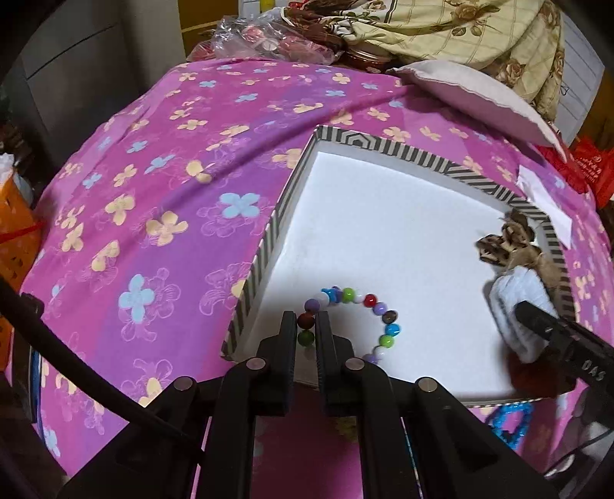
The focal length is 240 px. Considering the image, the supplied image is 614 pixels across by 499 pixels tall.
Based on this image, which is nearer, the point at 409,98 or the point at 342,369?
the point at 342,369

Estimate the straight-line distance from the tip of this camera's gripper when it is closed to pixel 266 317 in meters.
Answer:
0.04

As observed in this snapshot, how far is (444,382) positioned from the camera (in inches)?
5.33

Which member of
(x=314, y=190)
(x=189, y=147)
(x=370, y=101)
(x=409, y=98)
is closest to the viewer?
(x=314, y=190)

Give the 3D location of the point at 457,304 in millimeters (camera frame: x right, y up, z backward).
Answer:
(126, -40, -166)

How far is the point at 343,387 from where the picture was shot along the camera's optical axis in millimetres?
72

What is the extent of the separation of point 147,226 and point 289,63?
1.791 ft

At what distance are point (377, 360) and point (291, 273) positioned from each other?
0.09 metres

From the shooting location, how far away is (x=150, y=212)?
0.604 feet

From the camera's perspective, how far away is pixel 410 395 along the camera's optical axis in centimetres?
6.7

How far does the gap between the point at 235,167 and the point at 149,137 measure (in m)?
0.21

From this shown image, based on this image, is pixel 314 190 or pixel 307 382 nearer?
pixel 307 382

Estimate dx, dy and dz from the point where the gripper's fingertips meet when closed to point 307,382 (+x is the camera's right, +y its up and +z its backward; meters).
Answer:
(0.001, -0.044, -0.005)

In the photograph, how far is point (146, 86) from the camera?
2.935 ft

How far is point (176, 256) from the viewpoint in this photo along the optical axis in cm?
17.8

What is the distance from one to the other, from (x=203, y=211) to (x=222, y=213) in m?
0.02

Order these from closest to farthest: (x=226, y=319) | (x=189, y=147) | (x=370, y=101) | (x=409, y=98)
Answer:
(x=226, y=319), (x=189, y=147), (x=370, y=101), (x=409, y=98)

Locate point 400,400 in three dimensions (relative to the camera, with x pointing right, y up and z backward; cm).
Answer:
(3.2, -4.9, -6.5)

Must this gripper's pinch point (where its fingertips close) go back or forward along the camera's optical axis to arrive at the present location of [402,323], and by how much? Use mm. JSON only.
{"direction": "forward", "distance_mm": 28}

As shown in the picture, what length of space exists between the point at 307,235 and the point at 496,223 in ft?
0.75

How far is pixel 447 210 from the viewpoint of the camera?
214 millimetres

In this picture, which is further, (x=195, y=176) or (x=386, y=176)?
(x=386, y=176)

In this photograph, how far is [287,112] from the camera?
0.29 metres

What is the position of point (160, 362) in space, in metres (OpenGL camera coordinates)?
(-0.108, -0.077, -0.136)

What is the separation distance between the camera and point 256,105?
31.3 centimetres

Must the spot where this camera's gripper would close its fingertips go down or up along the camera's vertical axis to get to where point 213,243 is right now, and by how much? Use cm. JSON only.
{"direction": "up", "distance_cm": 4.7}

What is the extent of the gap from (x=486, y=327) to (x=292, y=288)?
0.17m
